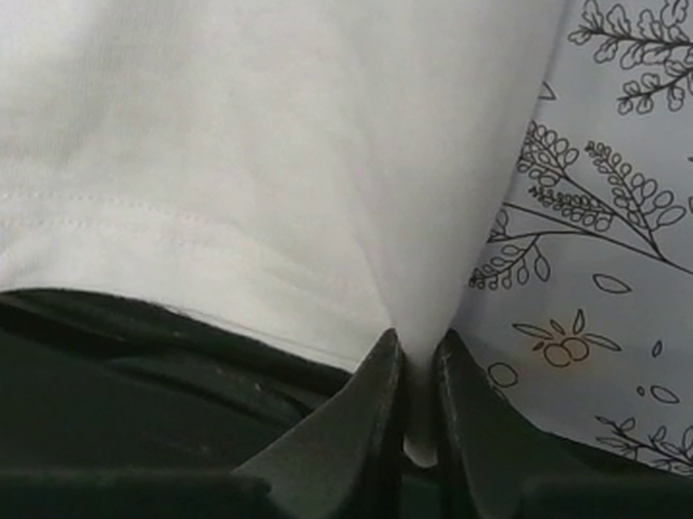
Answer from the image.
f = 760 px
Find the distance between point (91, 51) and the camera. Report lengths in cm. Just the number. 14.6
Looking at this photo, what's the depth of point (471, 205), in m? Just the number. 0.130
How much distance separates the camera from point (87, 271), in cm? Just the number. 16.7
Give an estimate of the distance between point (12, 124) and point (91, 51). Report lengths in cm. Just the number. 2.4
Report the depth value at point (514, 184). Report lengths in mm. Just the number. 129
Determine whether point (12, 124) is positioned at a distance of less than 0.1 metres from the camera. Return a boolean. False
